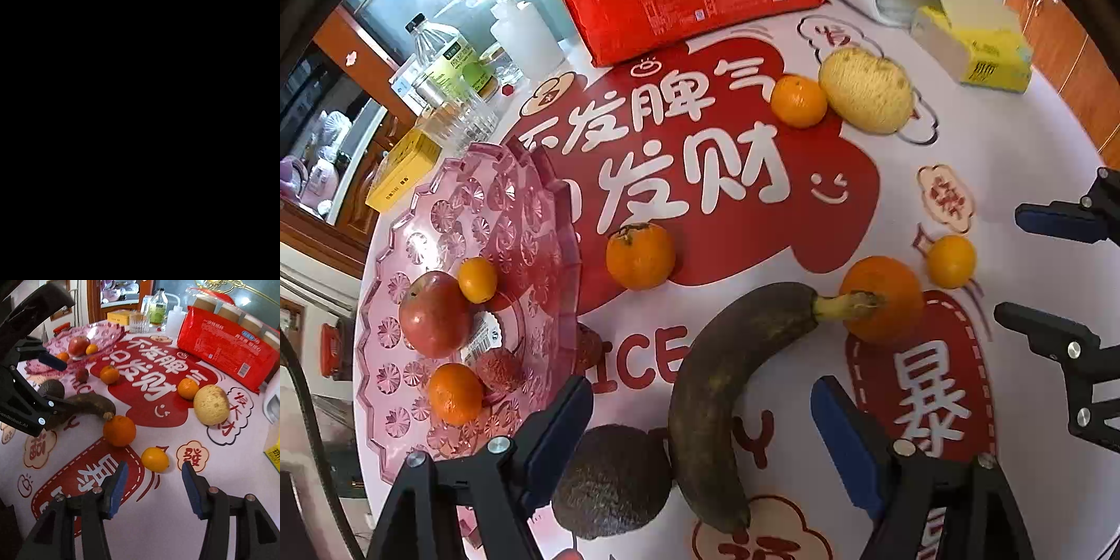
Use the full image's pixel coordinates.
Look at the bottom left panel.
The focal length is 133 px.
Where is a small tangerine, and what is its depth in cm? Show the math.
Pixel: (154, 459)
Edges: (142, 452), (168, 466)
Apparent span = sqrt((168 - 142)^2 + (466 - 452)^2) = 30 px
Actual span: about 3.7 cm
Distance = focal length * actual span / apparent span = 133 * 3.7 / 30 = 16.4 cm
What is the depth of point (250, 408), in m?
0.269
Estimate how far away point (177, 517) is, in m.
0.149
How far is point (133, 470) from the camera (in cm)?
17.6
